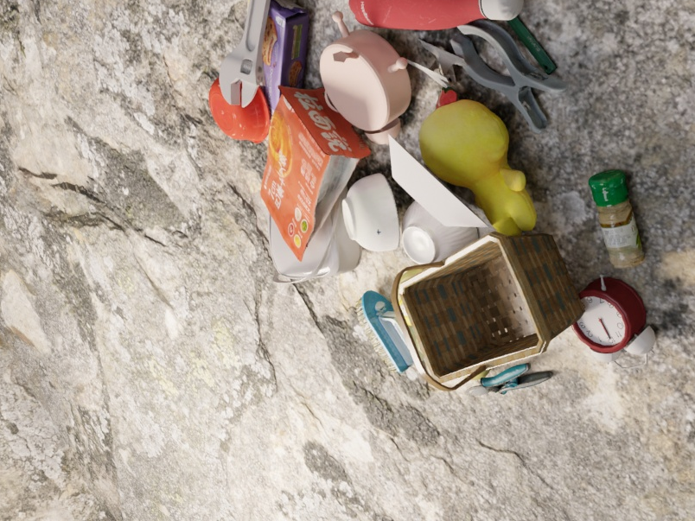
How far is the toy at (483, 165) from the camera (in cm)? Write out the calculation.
Opposite edges: (423, 120), (536, 221)
True size across the view ~ 19.0 cm
Size in the image = sqrt((536 - 423)**2 + (221 - 120)**2) = 152 px
Focal length ~ 790 px
Depth = focal length * true size / size in the image = 790 * 19.0 / 152 = 98.8 cm
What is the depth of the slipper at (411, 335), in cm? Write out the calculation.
Opposite edges: (406, 268), (460, 387)
True size across the view ~ 19.1 cm
Size in the image = sqrt((460 - 406)**2 + (387 - 268)**2) = 131 px
Depth = focal length * true size / size in the image = 790 * 19.1 / 131 = 115.2 cm
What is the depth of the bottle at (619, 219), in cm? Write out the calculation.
Opposite edges: (605, 170), (629, 267)
True size across the view ~ 11.5 cm
Size in the image = sqrt((629 - 605)**2 + (267 - 170)**2) = 100 px
Depth = focal length * true size / size in the image = 790 * 11.5 / 100 = 90.8 cm
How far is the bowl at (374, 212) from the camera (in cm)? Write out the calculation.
Opposite edges: (373, 174), (373, 251)
True size across the view ~ 11.2 cm
Size in the image = 251 - 174 = 77 px
Depth = focal length * true size / size in the image = 790 * 11.2 / 77 = 114.9 cm
